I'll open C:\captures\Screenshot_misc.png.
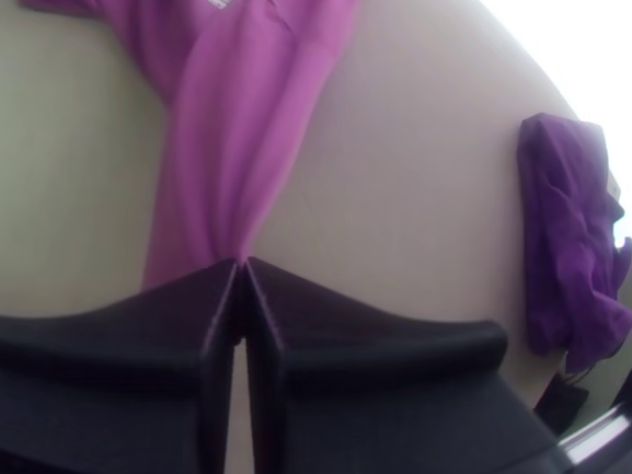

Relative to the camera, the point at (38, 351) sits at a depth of 0.034 m.
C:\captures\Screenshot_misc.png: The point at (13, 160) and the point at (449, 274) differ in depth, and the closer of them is the point at (13, 160).
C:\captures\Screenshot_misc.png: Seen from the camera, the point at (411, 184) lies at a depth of 0.342 m.
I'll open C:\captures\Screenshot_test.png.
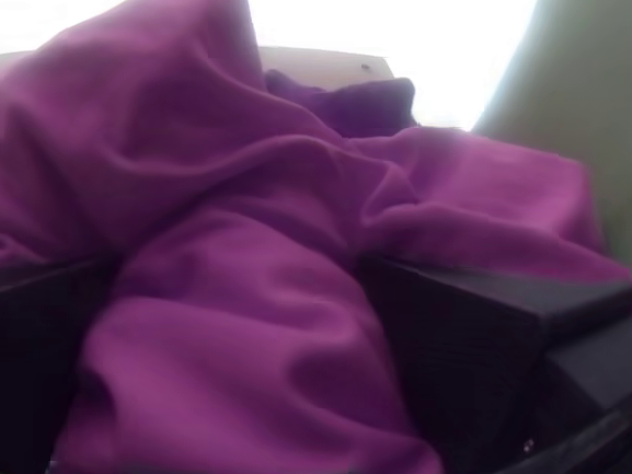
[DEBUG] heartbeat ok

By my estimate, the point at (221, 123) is 0.099 m from the camera.
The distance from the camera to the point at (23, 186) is 0.080 m.
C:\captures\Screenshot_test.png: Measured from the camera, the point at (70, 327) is 0.070 m away.
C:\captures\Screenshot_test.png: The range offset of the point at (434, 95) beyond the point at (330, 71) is 0.319 m.
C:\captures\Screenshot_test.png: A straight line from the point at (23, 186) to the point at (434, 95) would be 0.582 m long.
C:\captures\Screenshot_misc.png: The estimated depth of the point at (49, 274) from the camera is 0.244 m.
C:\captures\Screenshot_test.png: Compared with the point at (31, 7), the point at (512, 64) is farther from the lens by 0.273 m.
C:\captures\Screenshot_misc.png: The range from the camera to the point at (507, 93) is 0.403 m.
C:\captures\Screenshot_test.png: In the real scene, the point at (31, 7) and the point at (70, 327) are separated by 0.355 m, point to point.
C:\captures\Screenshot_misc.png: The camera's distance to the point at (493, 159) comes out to 0.378 m.
